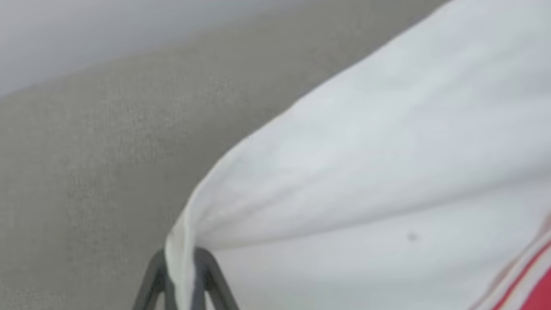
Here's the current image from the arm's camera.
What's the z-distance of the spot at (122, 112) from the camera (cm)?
39.0 centimeters

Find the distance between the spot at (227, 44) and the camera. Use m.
0.424 meters

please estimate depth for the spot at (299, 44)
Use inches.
16.6 inches

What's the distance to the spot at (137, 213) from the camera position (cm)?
34.5 centimeters

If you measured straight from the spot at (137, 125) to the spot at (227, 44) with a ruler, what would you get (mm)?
111 millimeters

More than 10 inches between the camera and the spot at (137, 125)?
Yep

